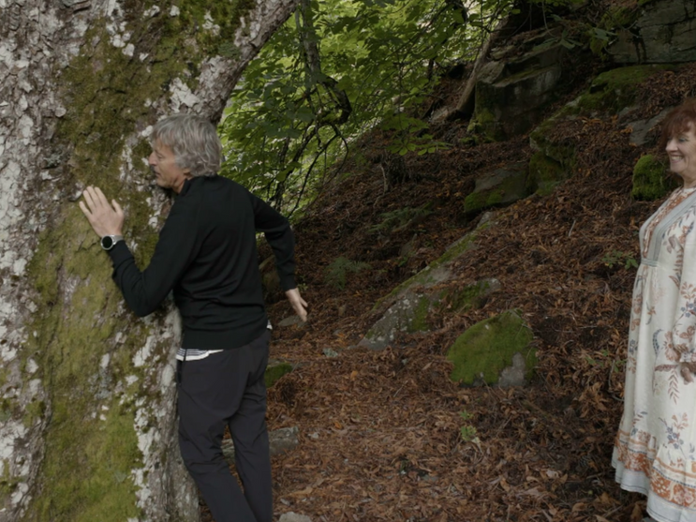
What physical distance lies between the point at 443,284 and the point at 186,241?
365cm

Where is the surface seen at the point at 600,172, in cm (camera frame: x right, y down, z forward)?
(257, -90, 619)

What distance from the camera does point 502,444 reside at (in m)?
3.82

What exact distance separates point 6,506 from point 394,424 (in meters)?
2.52

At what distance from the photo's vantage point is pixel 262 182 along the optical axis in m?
7.37

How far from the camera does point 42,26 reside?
8.02 ft

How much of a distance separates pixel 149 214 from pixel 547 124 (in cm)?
574

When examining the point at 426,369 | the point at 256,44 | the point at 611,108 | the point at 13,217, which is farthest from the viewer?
the point at 611,108

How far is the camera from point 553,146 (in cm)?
682

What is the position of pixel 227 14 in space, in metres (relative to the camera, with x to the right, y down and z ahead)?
(-0.58, -1.18, 2.82)

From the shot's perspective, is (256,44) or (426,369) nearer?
(256,44)

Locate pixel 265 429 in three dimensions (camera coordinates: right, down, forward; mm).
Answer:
(-411, 838, 2951)

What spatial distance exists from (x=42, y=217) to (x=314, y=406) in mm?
2687

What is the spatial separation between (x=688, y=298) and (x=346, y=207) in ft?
22.2

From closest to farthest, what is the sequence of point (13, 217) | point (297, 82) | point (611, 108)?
1. point (13, 217)
2. point (297, 82)
3. point (611, 108)

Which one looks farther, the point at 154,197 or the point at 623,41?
the point at 623,41

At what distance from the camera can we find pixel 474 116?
29.8ft

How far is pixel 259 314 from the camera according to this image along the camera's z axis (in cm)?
280

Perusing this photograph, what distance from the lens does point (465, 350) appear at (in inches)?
183

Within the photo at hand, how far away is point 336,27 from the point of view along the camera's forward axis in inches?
236

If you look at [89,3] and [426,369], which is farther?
[426,369]

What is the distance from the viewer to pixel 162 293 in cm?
246

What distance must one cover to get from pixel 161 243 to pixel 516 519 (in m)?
2.35
